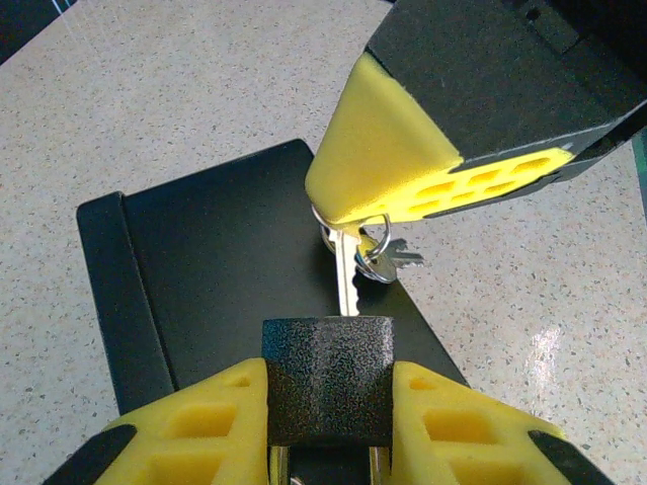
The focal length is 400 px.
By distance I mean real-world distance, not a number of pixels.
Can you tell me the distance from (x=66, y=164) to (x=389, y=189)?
1.292 ft

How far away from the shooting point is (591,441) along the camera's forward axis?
10.09 inches

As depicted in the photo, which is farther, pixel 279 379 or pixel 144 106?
pixel 144 106

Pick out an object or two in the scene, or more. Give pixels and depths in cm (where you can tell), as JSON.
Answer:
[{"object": "black box", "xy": [204, 263]}, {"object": "padlock", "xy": [326, 376], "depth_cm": 8.5}, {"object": "key", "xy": [346, 278], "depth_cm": 10.7}]

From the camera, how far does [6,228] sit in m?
0.34

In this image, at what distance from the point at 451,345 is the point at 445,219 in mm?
114

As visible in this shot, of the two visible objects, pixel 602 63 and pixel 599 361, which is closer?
pixel 602 63

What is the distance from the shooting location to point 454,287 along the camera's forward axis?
314mm

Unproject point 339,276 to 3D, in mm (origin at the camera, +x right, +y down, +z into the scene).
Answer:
(4, 9, 108)

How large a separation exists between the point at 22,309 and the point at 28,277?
1.08 inches

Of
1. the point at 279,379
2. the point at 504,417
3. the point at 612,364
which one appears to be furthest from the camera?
the point at 612,364

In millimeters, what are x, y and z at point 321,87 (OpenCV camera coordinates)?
(-2, -174, 442)

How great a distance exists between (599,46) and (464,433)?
8.6 cm

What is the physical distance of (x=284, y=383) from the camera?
0.282 feet

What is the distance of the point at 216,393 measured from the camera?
0.244ft

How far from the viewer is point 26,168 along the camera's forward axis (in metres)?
0.37

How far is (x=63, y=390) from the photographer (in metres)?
0.27

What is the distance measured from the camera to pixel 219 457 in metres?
0.06
